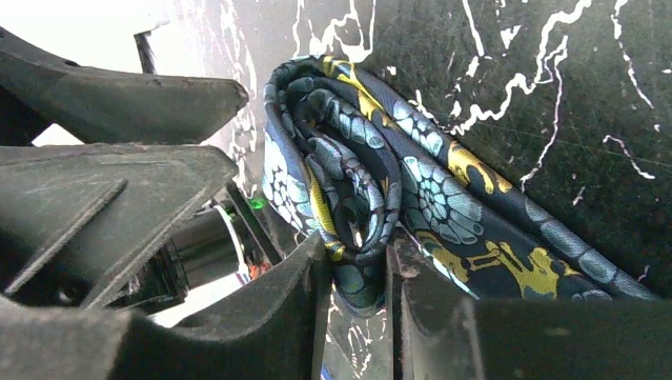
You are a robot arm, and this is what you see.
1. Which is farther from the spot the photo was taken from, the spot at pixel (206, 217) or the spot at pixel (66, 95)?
the spot at pixel (206, 217)
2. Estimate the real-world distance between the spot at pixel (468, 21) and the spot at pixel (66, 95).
18.4 centimeters
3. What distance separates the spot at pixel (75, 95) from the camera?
21.6 centimeters
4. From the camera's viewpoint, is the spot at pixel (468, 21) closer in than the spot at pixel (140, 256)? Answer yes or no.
yes
